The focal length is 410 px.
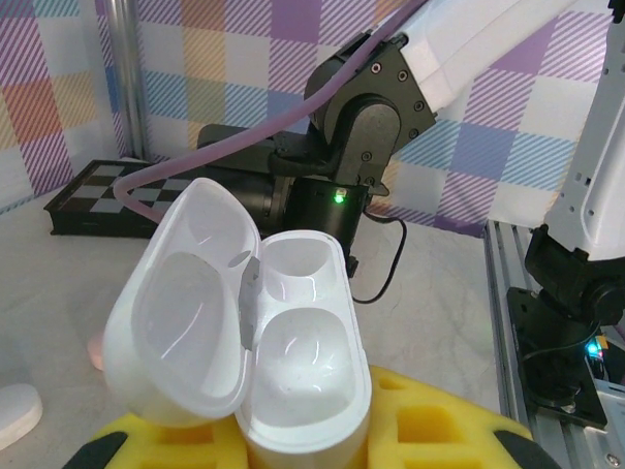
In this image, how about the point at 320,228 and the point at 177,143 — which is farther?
the point at 177,143

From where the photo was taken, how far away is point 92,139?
77.2 centimetres

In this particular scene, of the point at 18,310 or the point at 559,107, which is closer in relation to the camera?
the point at 18,310

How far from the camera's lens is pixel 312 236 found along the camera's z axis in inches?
3.88

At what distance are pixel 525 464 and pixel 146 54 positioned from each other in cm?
90.4

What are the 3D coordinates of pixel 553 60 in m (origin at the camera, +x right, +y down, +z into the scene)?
(0.358, -0.259, 0.604)

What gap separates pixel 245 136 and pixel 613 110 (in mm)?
290

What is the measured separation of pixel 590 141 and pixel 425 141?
38.0cm

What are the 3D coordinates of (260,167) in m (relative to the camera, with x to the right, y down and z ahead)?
(-0.033, -0.042, 0.258)

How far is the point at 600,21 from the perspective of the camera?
1.863ft

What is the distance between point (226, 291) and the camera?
74 millimetres

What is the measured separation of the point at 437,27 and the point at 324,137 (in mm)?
88

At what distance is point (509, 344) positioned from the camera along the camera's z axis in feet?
1.531

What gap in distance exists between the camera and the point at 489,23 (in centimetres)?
23.5

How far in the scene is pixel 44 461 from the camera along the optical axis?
0.305 meters

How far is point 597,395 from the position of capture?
1.330 feet

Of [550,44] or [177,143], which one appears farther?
[177,143]
